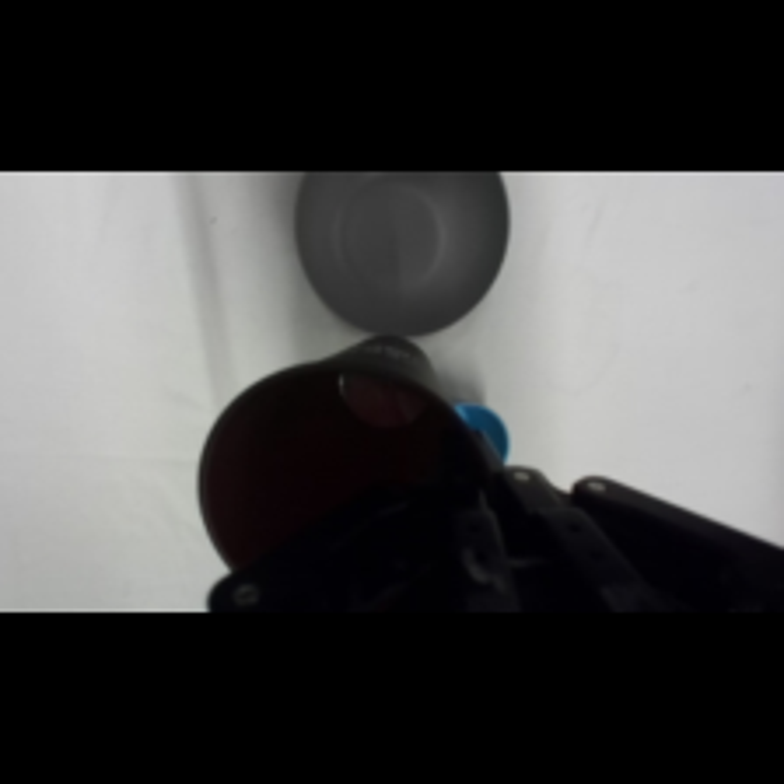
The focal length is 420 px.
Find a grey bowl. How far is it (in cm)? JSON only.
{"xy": [400, 243], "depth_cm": 39.4}
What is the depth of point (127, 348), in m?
0.39
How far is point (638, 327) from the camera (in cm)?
44.7
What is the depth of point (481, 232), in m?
0.37
